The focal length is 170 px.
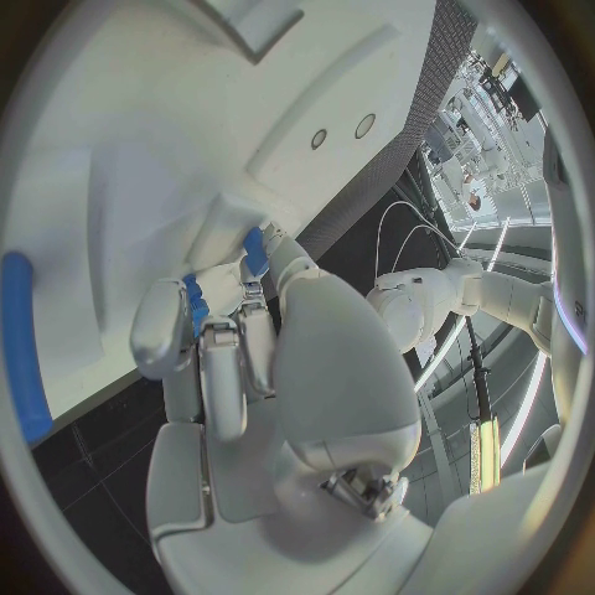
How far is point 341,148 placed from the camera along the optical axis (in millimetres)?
111

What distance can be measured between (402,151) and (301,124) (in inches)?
12.20

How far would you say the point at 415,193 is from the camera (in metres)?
0.541

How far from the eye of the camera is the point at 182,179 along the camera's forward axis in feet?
0.193

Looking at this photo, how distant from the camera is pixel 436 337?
0.968 meters

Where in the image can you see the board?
(124, 148)

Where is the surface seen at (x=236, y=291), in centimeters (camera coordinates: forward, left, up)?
(24.8, 8.6, 0.6)

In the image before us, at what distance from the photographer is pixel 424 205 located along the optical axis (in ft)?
1.666

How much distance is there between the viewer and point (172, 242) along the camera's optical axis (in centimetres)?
8.2

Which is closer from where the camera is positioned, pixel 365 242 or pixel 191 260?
pixel 191 260

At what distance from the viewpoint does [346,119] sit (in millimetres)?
83

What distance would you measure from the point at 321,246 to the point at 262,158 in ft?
1.350

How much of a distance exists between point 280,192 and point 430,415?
298.2 centimetres

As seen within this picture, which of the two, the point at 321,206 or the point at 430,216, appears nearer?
the point at 321,206

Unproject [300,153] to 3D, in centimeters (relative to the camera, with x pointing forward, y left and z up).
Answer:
(9.0, -0.5, 7.2)

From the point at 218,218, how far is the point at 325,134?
0.080 meters

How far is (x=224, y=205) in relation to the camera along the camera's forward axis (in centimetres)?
8.8

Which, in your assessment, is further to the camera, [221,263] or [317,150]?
[221,263]
